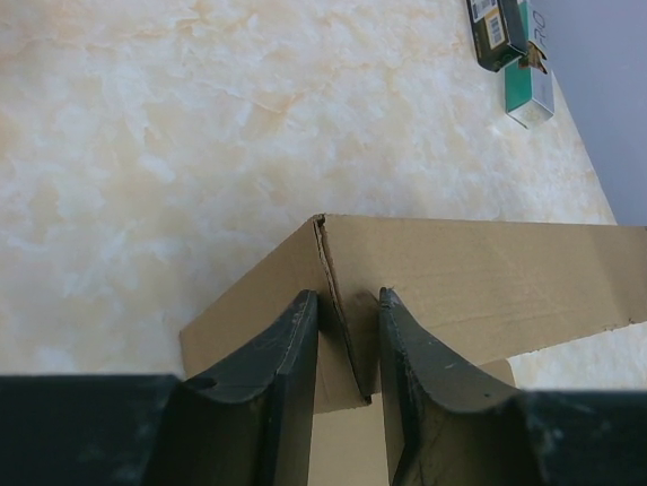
Compare the depth of the spot at column 145, row 244 and the cardboard at column 487, row 272. Which is farther?
spot at column 145, row 244

I need the actual distance from the spot at column 322, row 265 to the spot at column 241, row 199, not the on-screen one. In cm, please. Round it.
21

Quick one: the spot at column 322, row 265 or the spot at column 107, row 175, which is farther out from the camera?
spot at column 107, row 175

Please identify which of the spot at column 323, row 77 and the spot at column 564, row 375 is nearest the camera.
spot at column 323, row 77

Say the depth of the spot at column 241, row 199. In cm, please. Round it.
34

